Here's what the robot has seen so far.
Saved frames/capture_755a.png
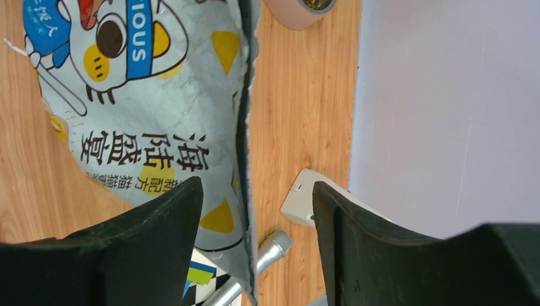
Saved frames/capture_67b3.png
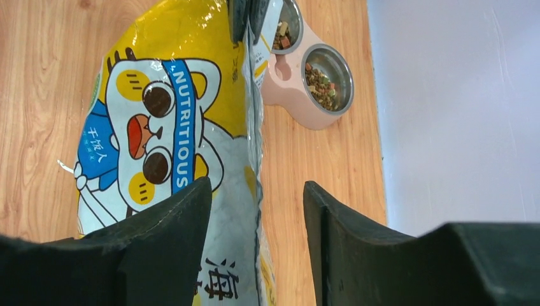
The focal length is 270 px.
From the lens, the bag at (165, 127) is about nineteen centimetres away.
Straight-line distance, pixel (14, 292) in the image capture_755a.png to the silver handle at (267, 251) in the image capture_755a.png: fifty centimetres.
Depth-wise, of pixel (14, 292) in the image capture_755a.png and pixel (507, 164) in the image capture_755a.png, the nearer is pixel (14, 292) in the image capture_755a.png.
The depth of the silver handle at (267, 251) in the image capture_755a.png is fifty-one centimetres.
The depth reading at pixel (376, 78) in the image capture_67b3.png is sixty-eight centimetres.
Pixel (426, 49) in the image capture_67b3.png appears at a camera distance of fifty-nine centimetres.
